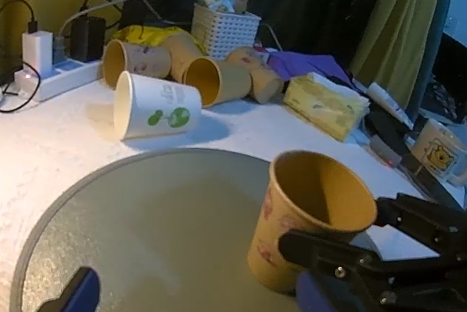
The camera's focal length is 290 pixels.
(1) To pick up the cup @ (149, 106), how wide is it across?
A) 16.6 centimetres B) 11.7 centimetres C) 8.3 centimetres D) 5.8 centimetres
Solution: D
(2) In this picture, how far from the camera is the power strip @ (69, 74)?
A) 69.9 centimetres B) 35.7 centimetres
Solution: B
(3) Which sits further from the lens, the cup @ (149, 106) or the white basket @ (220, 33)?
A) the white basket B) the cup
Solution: A
